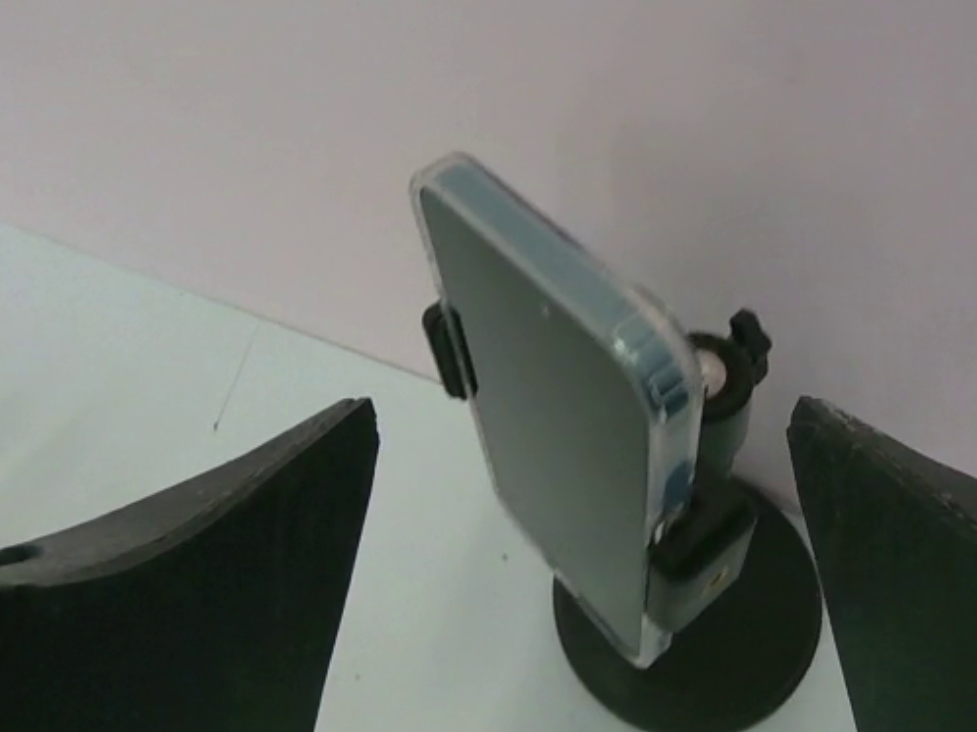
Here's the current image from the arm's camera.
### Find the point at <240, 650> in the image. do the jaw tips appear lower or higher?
higher

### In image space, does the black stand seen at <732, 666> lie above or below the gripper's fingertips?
below

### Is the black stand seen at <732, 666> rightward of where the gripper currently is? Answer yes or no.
yes

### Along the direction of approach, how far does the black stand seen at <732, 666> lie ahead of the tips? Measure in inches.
~0.3 in

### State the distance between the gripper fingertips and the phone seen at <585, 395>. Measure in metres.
~0.005 m

